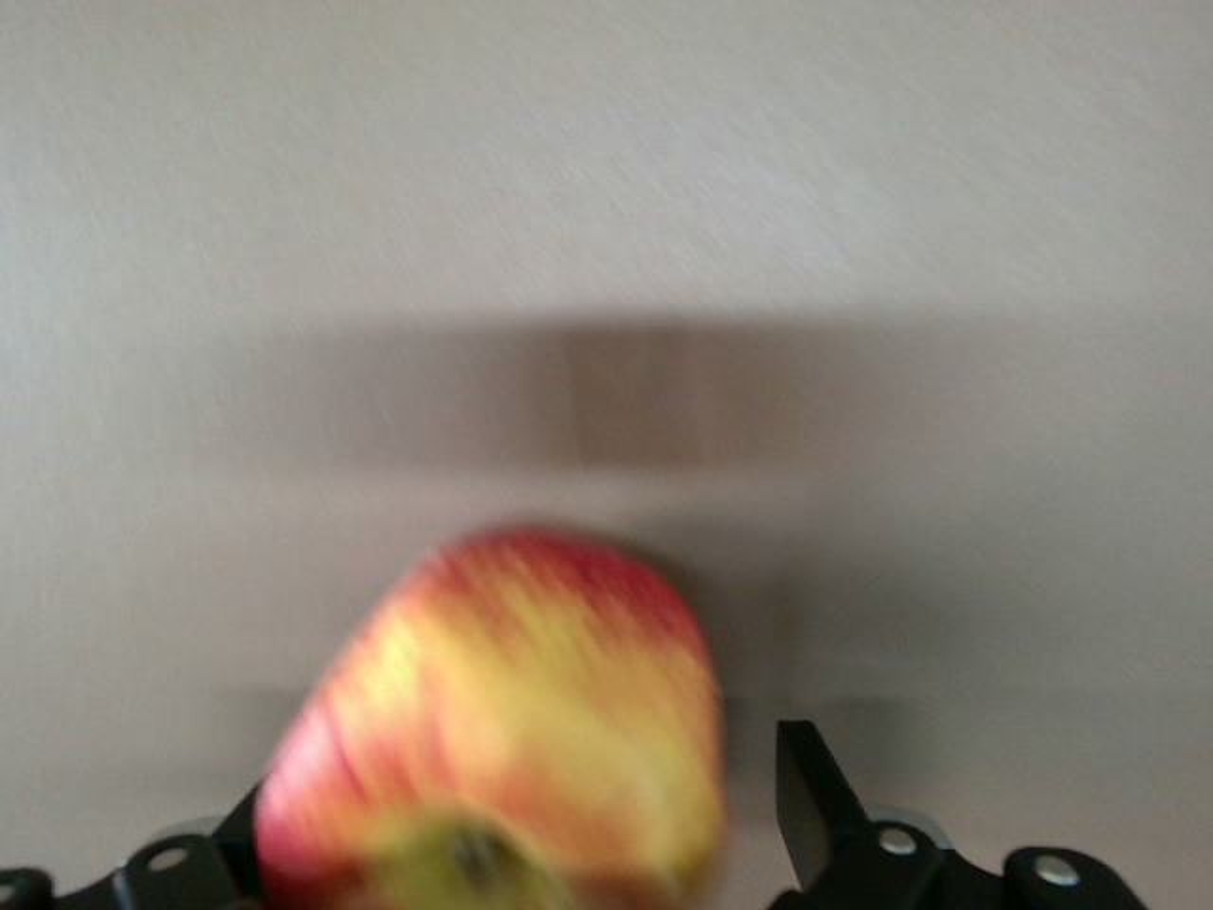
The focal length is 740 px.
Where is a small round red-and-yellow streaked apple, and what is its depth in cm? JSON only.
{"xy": [503, 747], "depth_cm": 11.1}
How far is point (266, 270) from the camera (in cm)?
14.1
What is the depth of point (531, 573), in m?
0.128
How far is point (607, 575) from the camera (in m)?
0.133
